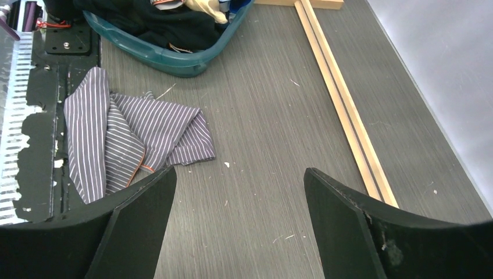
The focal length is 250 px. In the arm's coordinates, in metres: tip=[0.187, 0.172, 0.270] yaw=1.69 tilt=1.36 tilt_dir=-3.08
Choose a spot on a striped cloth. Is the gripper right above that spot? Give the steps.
Striped cloth: pixel (131, 133)
Spot straight below the gripper: (196, 233)
Offset right in the picture ≈ -0.109 m
Offset up in the picture ≈ 0.127 m
Picture right, in the arm's axes = (cos(yaw), sin(yaw)) = (cos(1.69), sin(1.69)) = (-0.119, 0.993)
Picture up, in the arm's axes = (-sin(yaw), cos(yaw)) = (-0.993, -0.119)
Move = offset right × picture right + offset up × picture up = -0.109 × (-0.119, 0.993) + 0.127 × (-0.993, -0.119) = (-0.113, -0.123) m
New position = tip + move = (0.187, 0.172) + (-0.113, -0.123) = (0.074, 0.049) m
Length of the move = √((-0.113)² + (-0.123)²) = 0.167 m
Lined up (within 0.02 m)? 0.167 ≥ 0.02, so no
